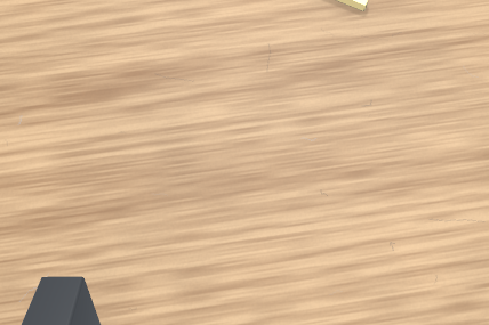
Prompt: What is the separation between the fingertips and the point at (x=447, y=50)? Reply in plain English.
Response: roughly 132 millimeters

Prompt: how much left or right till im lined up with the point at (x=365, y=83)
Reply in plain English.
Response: My estimate is 21 millimeters to the right.

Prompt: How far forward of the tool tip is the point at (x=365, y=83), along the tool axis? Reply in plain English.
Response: Around 109 millimeters forward.

